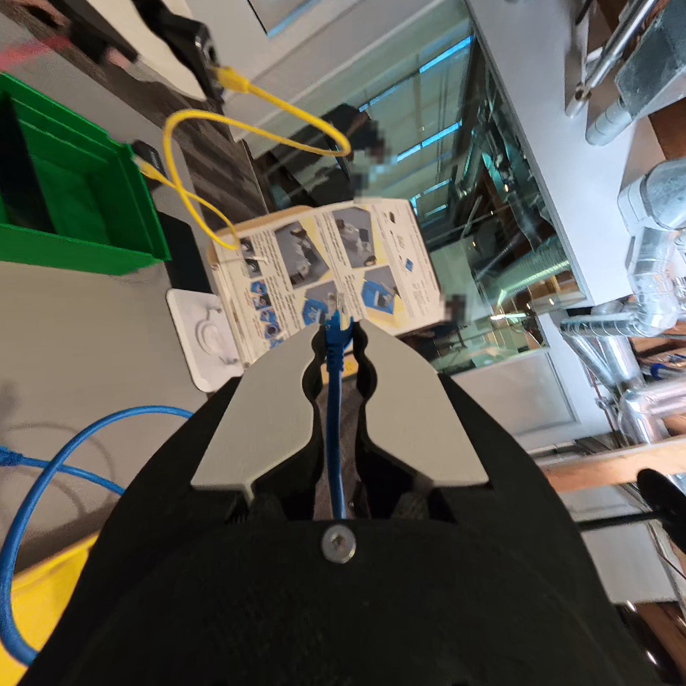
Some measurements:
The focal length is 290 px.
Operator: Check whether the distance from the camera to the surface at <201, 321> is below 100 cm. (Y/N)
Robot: Y
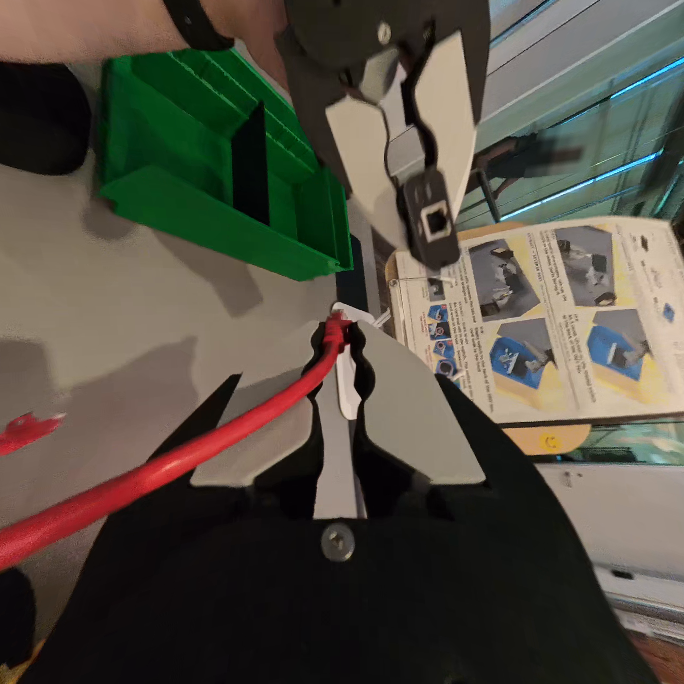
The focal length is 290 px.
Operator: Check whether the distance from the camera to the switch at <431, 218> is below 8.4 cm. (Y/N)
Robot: N
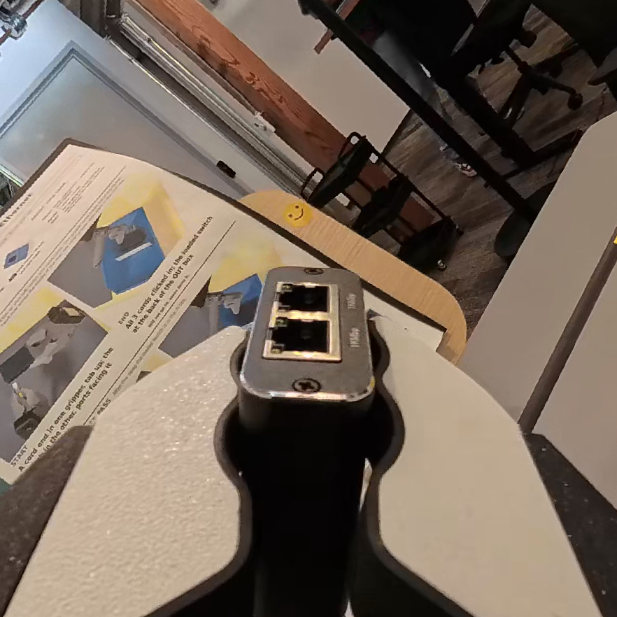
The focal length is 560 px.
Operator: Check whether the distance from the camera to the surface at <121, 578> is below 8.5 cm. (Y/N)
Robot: Y
